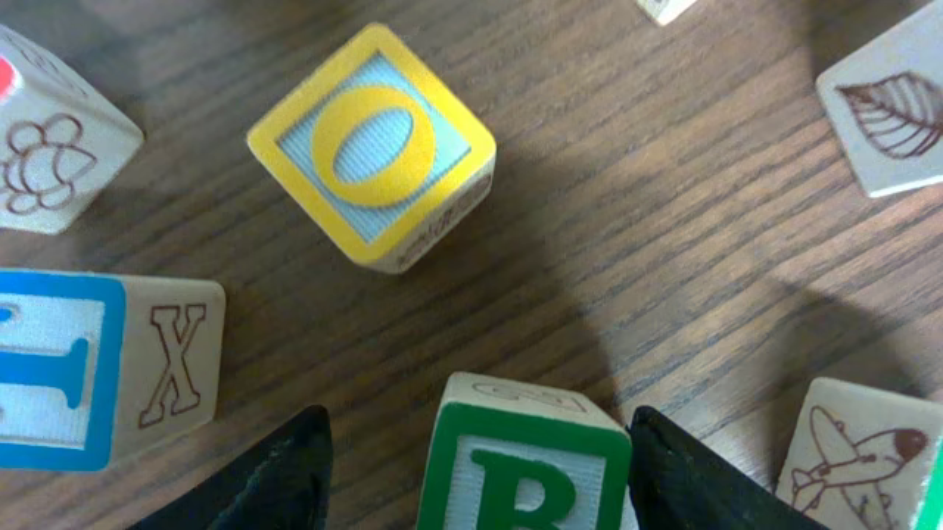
The yellow cube is roughly 0.035 metres across.
From where the picture was taken, the yellow cube is about 0.076 metres away.
The straight-line distance between the yellow cube at pixel [372, 145] and the green block at pixel [532, 449] is 0.054 metres.
